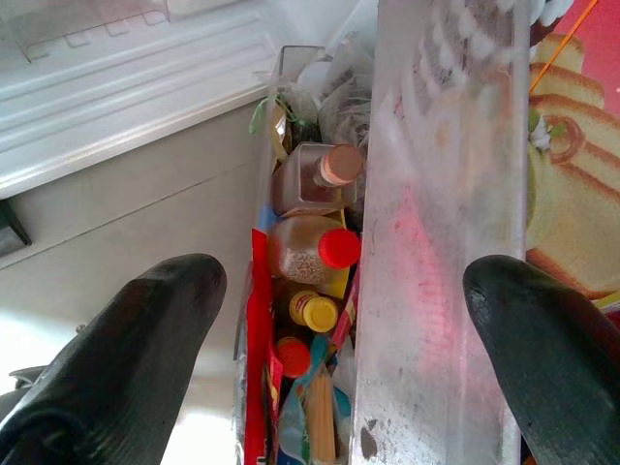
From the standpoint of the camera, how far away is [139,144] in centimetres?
58.9

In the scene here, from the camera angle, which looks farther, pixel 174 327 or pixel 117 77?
pixel 117 77

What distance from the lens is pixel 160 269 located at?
0.281ft

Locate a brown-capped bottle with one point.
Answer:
(316, 174)

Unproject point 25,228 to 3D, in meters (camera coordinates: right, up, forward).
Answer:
(-0.412, 0.000, 0.558)

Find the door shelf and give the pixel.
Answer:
(436, 243)

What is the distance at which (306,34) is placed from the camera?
58.0cm

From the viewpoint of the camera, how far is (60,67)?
500 millimetres

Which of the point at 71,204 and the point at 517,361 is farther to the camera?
the point at 71,204

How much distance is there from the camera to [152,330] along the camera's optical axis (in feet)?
0.218

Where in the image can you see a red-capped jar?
(305, 251)

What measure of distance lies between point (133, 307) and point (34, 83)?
565 millimetres

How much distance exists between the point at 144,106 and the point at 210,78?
103 millimetres

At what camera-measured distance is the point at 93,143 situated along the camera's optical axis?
0.528 metres

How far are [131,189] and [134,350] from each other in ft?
1.974

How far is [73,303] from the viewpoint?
1.879 ft

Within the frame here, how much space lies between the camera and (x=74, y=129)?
0.513 meters

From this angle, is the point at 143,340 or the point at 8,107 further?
the point at 8,107

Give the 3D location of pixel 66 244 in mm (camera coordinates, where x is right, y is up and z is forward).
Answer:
(-362, -25, 574)

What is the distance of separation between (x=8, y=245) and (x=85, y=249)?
9.8cm
